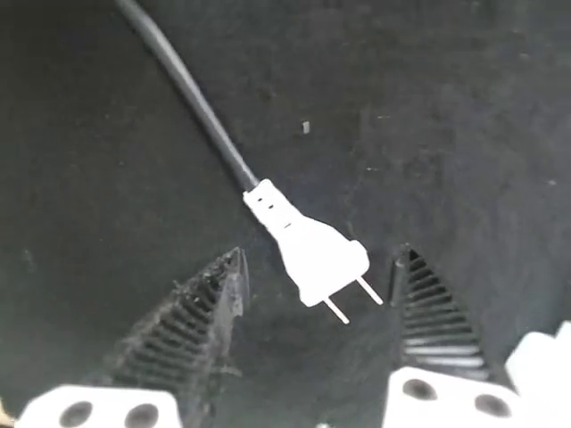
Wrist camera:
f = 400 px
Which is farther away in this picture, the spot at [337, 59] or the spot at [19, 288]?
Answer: Farther: the spot at [19, 288]
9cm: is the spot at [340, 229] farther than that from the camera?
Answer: yes
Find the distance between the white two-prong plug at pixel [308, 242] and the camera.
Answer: Depth: 12.9cm.
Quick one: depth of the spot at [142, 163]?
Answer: 12.0cm.
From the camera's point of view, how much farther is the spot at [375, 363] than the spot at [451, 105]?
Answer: Estimated 3.4cm.
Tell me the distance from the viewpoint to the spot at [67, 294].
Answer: 13.4cm or so.
